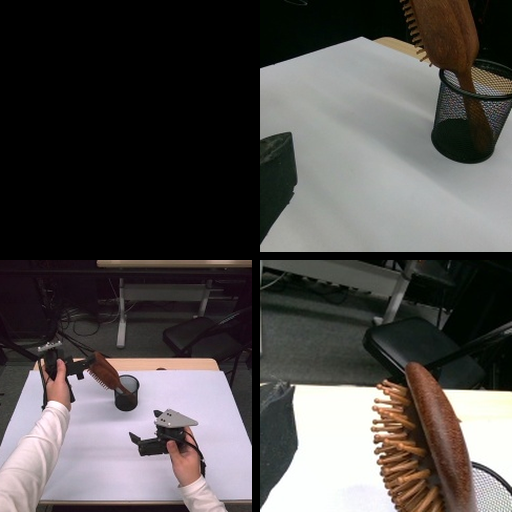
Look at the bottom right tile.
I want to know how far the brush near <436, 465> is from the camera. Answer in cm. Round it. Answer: 11
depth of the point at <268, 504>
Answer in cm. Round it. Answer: 27
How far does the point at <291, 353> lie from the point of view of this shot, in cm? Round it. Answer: 145
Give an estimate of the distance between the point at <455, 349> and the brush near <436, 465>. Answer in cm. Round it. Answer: 109
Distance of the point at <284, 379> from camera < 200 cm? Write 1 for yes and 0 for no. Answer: 1
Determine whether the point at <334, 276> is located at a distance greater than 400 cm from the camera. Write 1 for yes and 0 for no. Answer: 0
